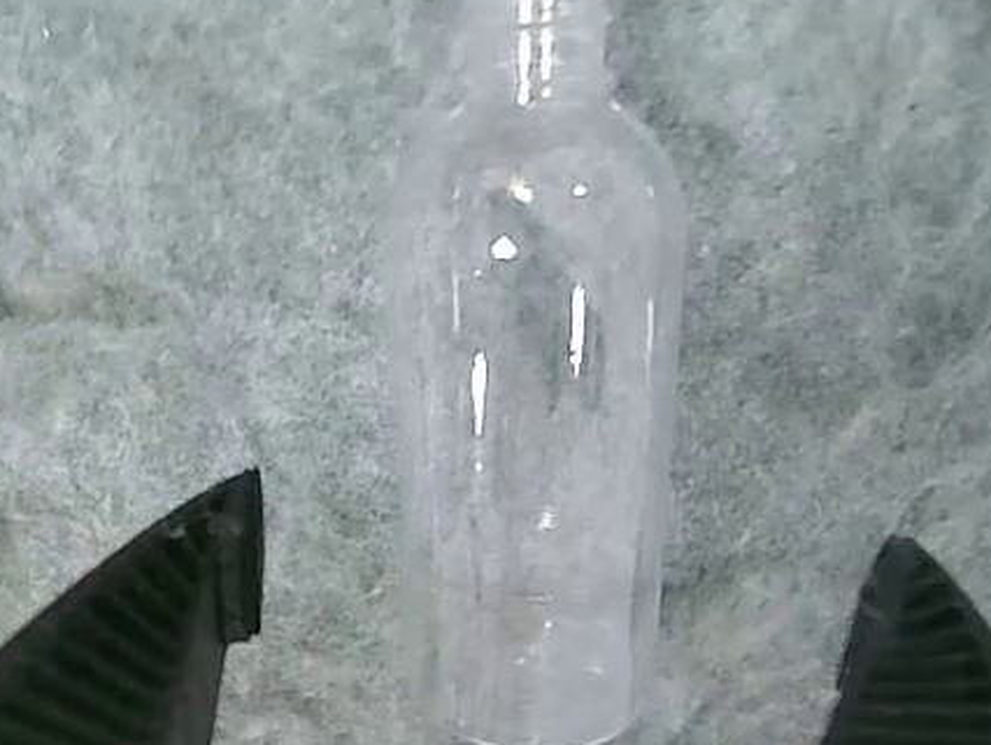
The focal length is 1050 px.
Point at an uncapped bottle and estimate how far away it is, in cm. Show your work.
Pixel: (543, 389)
Opposite edges: (394, 359), (673, 376)
Apparent span = √((673 - 394)² + (376 - 359)²) = 280 px
Actual span ≈ 5.0 cm
Depth = focal length × actual span / apparent span = 1050 × 5.0 / 280 = 18.8 cm
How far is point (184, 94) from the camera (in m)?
0.169
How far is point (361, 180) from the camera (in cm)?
17.5
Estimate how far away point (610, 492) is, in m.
0.197
